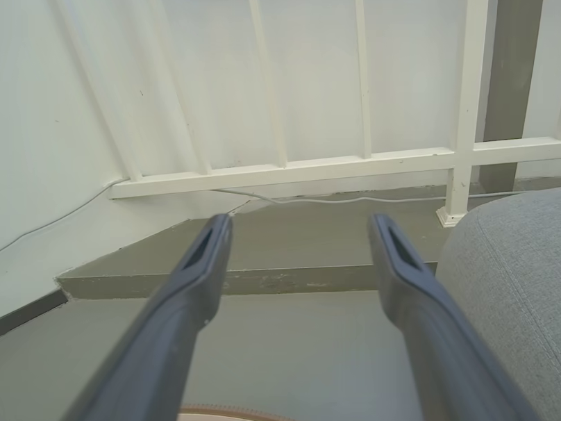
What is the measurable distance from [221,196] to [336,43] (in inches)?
21.26

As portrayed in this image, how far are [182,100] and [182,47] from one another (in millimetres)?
208

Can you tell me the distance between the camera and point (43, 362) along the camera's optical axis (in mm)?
730

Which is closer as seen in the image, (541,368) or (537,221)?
(541,368)

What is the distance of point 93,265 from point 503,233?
0.908 m

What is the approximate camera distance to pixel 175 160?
37.11 inches

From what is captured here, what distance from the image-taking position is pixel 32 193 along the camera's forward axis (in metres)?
0.768

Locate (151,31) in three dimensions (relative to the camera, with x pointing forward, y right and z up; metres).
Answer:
(0.795, -0.310, 0.428)

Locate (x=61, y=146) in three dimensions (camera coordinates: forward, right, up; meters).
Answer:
(0.772, -0.502, 0.147)

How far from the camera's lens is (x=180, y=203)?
99.5cm

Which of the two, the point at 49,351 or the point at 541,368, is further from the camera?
the point at 49,351

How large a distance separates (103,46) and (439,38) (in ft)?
2.596

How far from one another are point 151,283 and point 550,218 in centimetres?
77.3

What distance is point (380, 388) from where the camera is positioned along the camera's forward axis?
1.828 ft

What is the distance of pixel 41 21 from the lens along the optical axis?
67.5 centimetres

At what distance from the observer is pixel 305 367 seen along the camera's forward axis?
2.019 ft

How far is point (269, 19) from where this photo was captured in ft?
2.717

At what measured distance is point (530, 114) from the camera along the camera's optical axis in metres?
0.800

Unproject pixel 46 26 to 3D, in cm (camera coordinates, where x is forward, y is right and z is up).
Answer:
(68.4, -49.0, 38.3)

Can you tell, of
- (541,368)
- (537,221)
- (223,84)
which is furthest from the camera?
(223,84)

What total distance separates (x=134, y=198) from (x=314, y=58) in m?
0.601

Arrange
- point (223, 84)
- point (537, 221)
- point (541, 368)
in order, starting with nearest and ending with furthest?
point (541, 368)
point (537, 221)
point (223, 84)

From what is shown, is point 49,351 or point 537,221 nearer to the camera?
point 537,221
